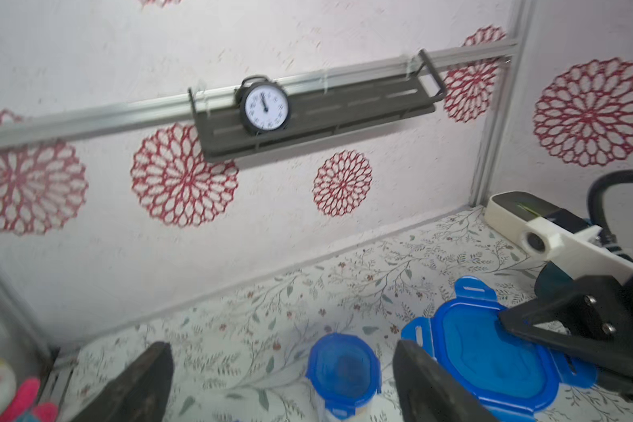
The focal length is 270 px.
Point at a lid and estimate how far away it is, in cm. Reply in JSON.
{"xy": [345, 367], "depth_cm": 32.1}
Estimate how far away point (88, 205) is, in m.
0.501
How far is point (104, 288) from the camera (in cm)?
57.6
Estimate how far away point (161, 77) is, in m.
0.453
